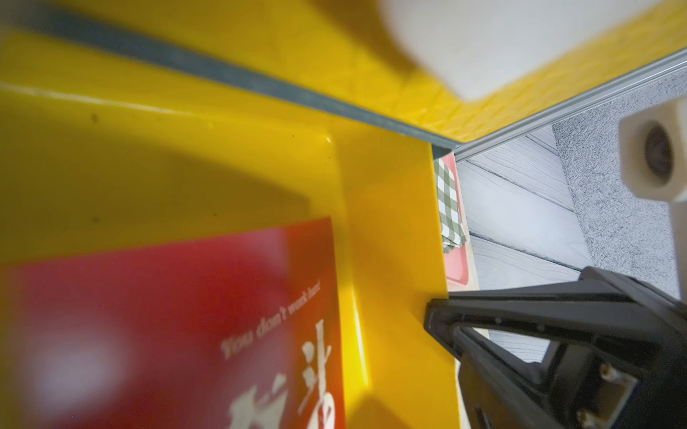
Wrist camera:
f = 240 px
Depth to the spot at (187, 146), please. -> about 8.5 centimetres
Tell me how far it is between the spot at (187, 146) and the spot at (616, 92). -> about 74.7 centimetres
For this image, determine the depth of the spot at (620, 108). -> about 49.9 centimetres
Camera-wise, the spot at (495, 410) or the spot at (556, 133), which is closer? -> the spot at (495, 410)
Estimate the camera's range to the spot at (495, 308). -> about 9.8 centimetres
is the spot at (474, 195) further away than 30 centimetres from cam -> yes
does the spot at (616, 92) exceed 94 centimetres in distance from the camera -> no
